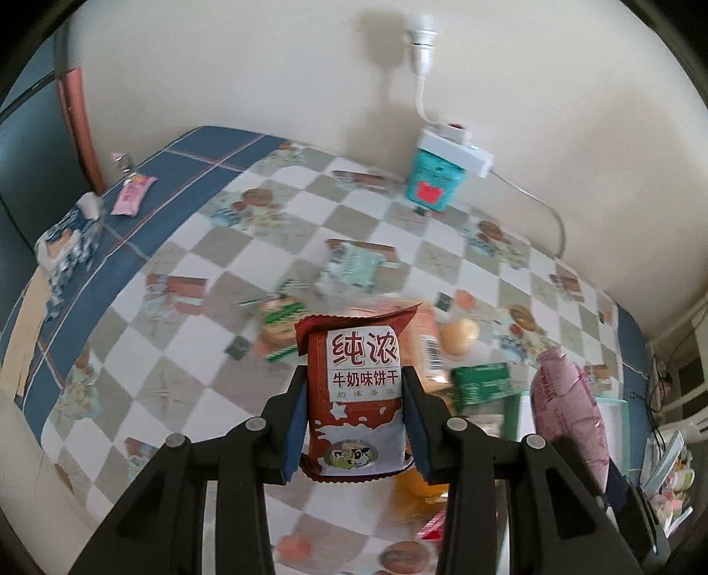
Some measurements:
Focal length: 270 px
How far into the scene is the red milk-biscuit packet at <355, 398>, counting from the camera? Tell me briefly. The distance between the lens and the red milk-biscuit packet at <355, 398> is 0.103 m.
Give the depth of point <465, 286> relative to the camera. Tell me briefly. Point <465, 286> is at a depth of 0.346 m.
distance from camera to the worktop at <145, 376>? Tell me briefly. The distance between the lens and the worktop at <145, 376> is 0.215 m.
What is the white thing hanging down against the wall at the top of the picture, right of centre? It's a white electrical plug or connector with a cable running down from it.
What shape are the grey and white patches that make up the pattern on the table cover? Squares, set like diamonds
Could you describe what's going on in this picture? A black two-fingered gripper is holding up a red and white packet with Chinese writing and a cartoon cow on it. Behind it is a table with a checked, patterned cover, scattered with snack packets and other small items. A pale wall stands behind the table, with a white plug and cable near the top.
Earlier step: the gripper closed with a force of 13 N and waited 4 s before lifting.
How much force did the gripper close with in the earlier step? 13 N
